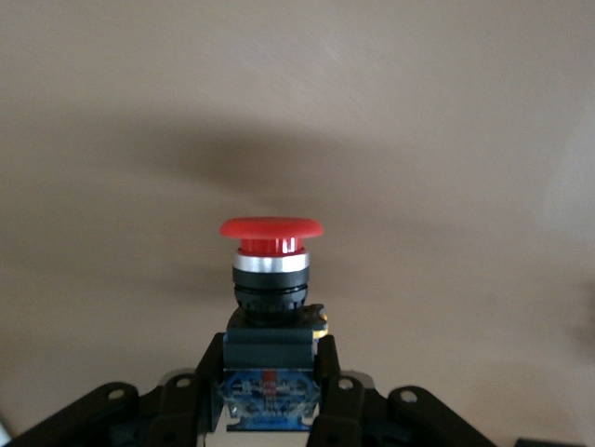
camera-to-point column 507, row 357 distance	11.8 inches
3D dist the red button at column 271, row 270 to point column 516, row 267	8.9 inches
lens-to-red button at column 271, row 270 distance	5.2 inches
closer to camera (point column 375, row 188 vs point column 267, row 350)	point column 267, row 350
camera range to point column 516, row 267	10.7 inches
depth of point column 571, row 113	9.4 inches
